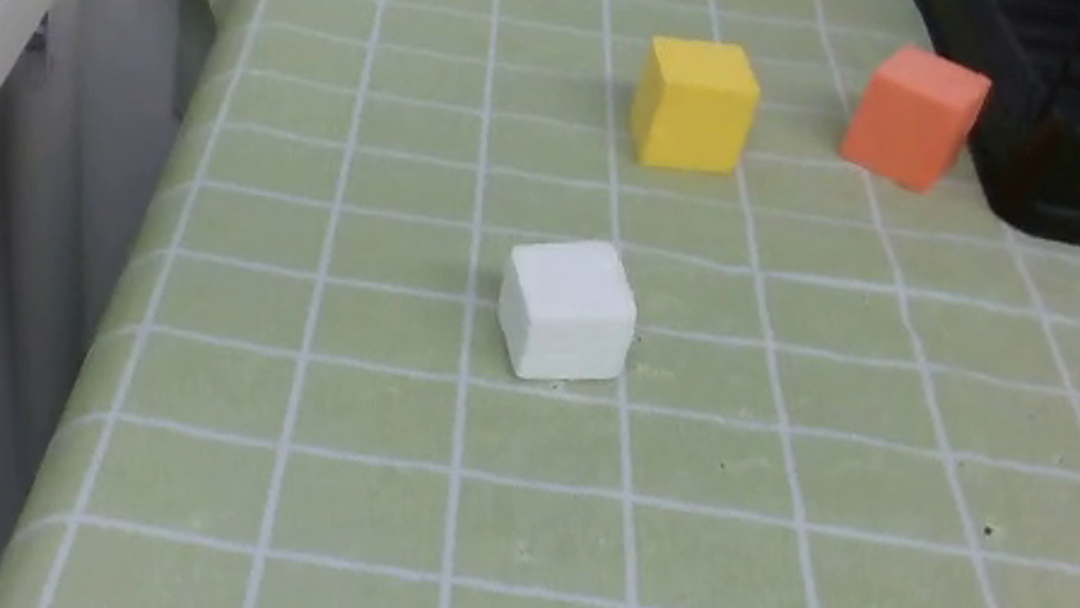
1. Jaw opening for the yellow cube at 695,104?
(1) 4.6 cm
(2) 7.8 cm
1
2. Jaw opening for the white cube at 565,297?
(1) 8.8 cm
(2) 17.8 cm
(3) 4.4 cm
3
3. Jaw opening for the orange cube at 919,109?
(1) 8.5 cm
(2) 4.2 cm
2
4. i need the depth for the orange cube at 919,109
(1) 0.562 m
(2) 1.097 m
1
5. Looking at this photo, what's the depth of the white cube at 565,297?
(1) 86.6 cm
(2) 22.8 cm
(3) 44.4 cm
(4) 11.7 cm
3
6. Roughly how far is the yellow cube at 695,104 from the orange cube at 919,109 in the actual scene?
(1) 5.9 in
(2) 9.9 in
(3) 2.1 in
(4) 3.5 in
4
